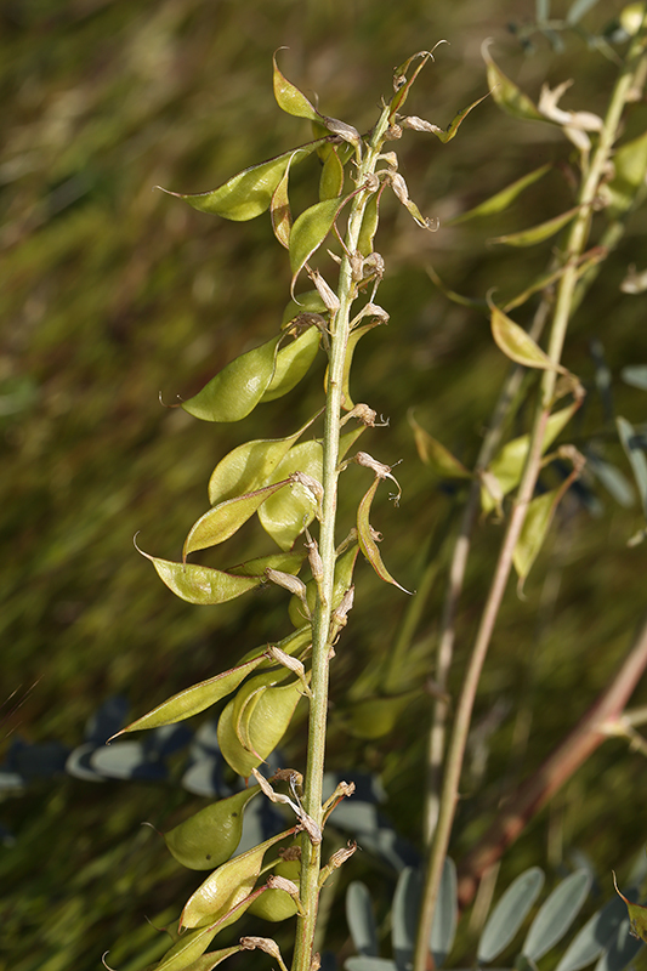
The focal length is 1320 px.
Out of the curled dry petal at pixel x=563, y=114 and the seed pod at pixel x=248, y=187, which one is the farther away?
The curled dry petal sits farther back.

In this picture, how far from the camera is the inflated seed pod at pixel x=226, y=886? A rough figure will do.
Estimated at 23cm.

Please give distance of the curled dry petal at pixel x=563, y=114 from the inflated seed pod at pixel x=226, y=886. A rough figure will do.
It comes to 18cm.

